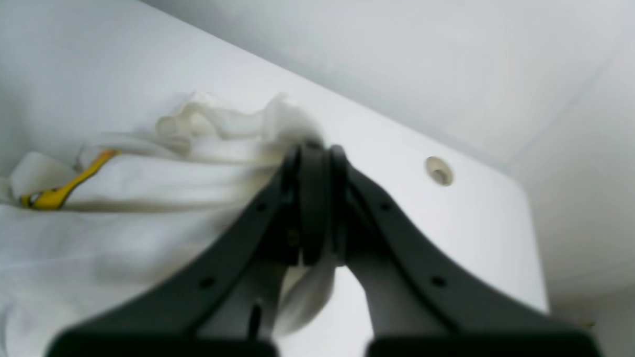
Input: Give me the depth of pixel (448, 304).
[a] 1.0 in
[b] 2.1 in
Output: [b] 2.1 in
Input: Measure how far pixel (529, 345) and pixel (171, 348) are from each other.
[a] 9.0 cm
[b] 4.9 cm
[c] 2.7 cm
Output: [b] 4.9 cm
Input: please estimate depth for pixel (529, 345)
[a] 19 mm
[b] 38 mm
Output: [b] 38 mm
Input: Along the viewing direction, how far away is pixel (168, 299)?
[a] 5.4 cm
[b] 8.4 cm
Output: [a] 5.4 cm
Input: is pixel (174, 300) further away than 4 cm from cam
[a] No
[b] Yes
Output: [b] Yes
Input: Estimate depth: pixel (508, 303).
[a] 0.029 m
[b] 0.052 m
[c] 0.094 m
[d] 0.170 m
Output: [b] 0.052 m
